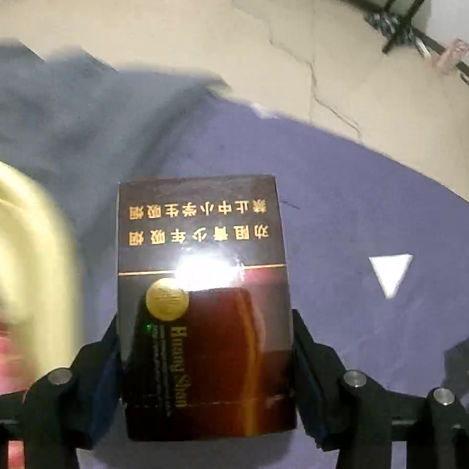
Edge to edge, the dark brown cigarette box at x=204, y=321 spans 55 millimetres.
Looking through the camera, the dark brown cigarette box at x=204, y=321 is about 95 millimetres away.
